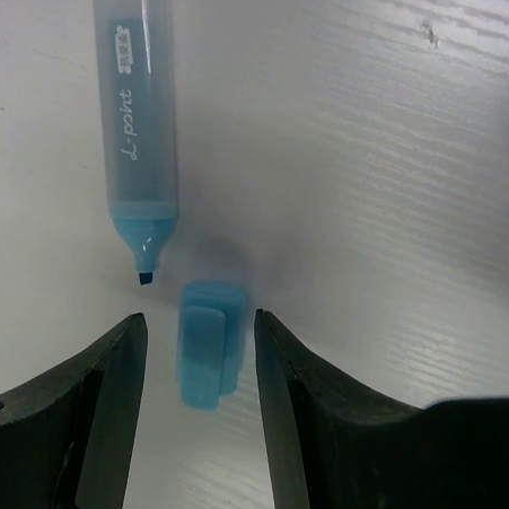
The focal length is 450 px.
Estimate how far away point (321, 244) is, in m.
0.150
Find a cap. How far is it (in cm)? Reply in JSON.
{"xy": [211, 316], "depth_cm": 15.1}
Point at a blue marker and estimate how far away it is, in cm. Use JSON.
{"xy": [131, 17], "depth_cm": 13.4}
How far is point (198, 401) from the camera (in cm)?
16.5
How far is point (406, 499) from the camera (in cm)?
3.8
